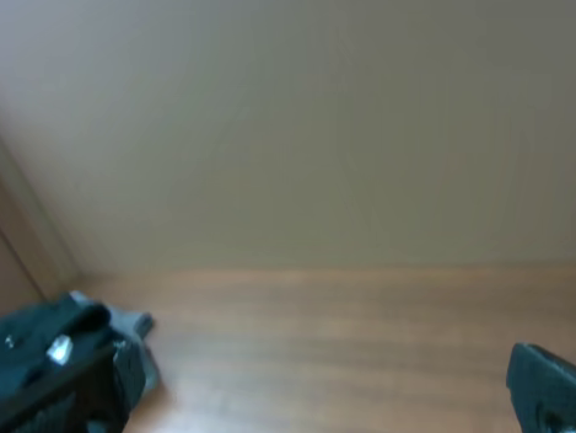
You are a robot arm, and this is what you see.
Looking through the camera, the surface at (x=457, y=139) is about 552mm away.
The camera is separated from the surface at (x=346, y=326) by 623mm.
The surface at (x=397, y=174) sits 617mm from the camera.
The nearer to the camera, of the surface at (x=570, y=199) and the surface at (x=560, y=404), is the surface at (x=560, y=404).
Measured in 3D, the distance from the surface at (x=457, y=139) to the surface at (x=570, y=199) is 184mm.
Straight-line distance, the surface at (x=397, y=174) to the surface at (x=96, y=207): 690mm.
